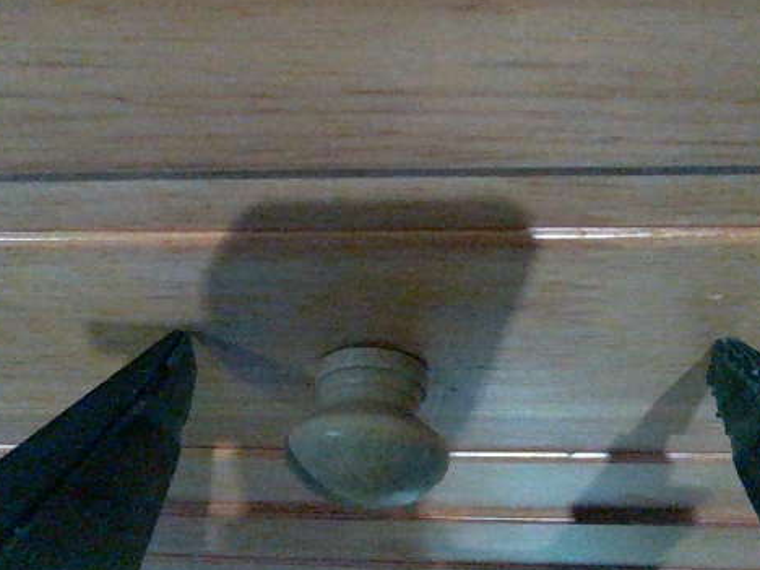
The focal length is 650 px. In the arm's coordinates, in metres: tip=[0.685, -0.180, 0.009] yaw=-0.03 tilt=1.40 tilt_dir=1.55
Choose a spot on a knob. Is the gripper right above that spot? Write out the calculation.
Knob: pixel (366, 439)
Spot straight below the gripper: (449, 360)
Gap right in the image ≈ -0.012 m
Gap up in the image ≈ -0.015 m
Image right, in the arm's axes = (cos(yaw), sin(yaw)) = (cos(-0.03), sin(-0.03)) = (1.000, -0.030)
Image up, in the arm's axes = (-sin(yaw), cos(yaw)) = (0.030, 1.000)
Move = gap right × image right + gap up × image up = -0.012 × (1.000, -0.030) + (-0.015) × (0.030, 1.000) = (-0.012, -0.015) m
Goal = tip + move = (0.685, -0.180) + (-0.012, -0.015) = (0.673, -0.195) m
Distance to move = √((-0.012)² + (-0.015)²) = 0.019 m
Lined up (within 0.02 m)? 0.019 < 0.02, so yes
